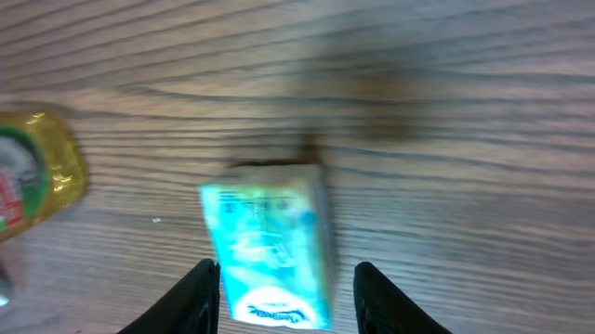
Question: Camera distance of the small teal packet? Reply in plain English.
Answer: 11.3 centimeters, roughly.

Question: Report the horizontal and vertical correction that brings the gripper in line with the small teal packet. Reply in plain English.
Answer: The offset is 1.2 centimeters to the left and 1.2 centimeters up.

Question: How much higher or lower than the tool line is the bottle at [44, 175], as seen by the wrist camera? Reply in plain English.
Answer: It's 0.2 centimeters up.

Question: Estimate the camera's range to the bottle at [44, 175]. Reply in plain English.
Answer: Depth: 15.5 centimeters.

